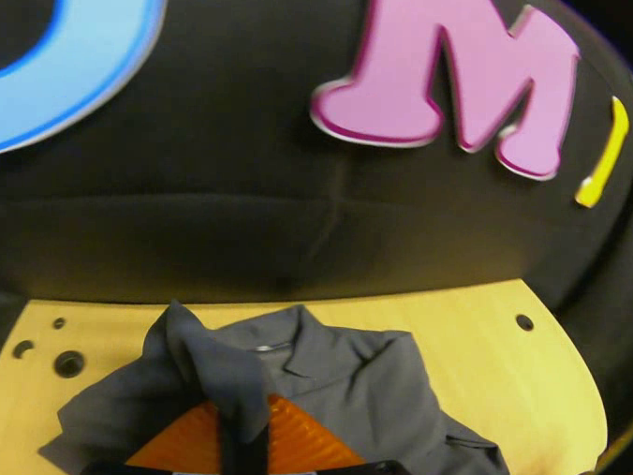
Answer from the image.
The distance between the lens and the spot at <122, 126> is 17.3 centimetres.
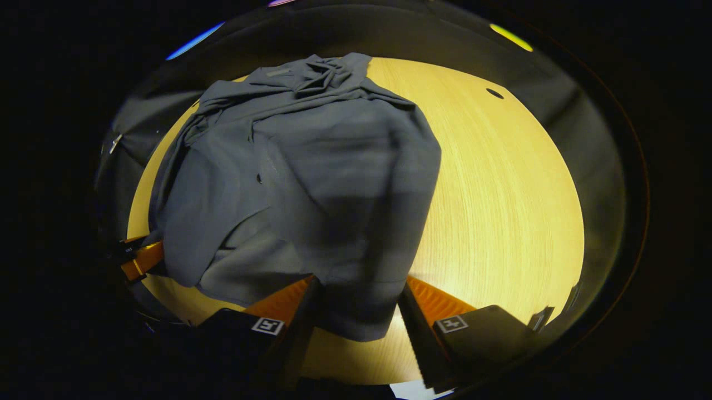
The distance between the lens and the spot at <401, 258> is 13.5 centimetres.
